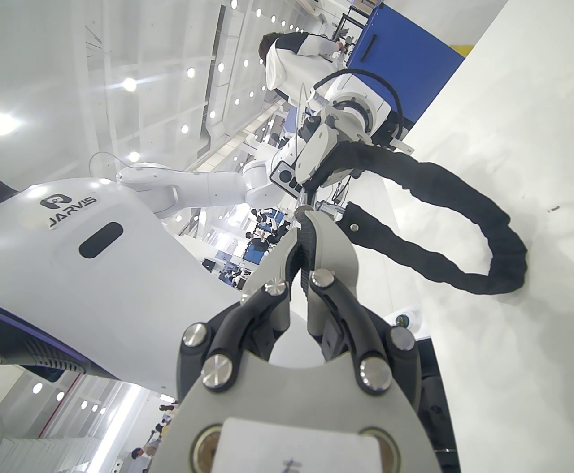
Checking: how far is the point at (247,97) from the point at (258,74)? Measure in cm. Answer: 70 cm.
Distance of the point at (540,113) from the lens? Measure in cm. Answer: 28 cm.
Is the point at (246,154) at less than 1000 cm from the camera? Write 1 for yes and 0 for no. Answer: 1
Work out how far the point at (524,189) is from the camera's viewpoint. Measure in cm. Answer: 26 cm.
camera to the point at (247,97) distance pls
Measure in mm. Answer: 5569 mm.
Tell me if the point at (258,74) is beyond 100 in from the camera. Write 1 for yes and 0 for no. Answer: 1
